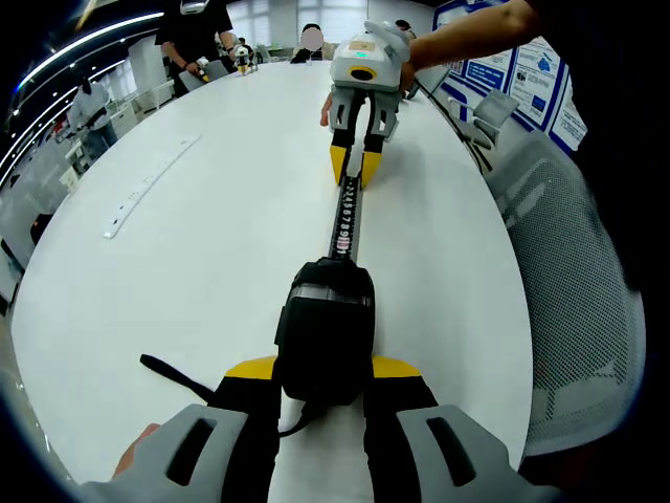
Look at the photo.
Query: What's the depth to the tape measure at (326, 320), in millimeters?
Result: 93 mm
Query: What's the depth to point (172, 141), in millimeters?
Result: 391 mm
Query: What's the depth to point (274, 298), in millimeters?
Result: 192 mm
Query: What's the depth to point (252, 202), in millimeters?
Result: 259 mm
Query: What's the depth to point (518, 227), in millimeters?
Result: 286 mm
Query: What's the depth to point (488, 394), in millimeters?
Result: 141 mm
